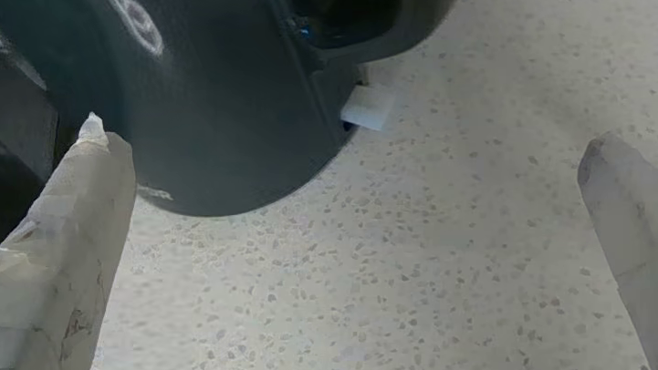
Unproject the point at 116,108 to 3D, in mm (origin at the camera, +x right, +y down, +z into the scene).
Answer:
(-75, -27, 203)

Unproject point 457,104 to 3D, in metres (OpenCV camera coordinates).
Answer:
(0.057, -0.036, 0.265)

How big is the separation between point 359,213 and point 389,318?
0.047 metres

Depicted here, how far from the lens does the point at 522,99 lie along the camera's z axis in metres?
0.259

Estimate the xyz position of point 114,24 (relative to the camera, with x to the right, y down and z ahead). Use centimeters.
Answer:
(-6.4, -4.8, 17.2)

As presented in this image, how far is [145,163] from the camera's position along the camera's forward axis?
0.230 meters

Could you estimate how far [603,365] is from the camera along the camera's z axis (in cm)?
19.8

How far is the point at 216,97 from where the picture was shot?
0.204 meters

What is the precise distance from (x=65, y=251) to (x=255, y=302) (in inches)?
6.16

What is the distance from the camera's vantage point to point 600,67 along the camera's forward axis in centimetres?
25.8

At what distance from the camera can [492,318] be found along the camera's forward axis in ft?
0.702

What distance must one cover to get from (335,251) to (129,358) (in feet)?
0.314

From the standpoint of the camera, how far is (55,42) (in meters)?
0.180

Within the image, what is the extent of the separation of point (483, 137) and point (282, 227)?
9.4cm

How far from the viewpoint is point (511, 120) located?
254 millimetres

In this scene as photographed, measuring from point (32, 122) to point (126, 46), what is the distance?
164mm

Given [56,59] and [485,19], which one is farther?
[485,19]

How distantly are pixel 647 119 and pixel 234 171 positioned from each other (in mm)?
169

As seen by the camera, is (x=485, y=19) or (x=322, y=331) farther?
(x=485, y=19)

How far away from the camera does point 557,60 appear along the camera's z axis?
0.870ft

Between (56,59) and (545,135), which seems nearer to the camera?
(56,59)
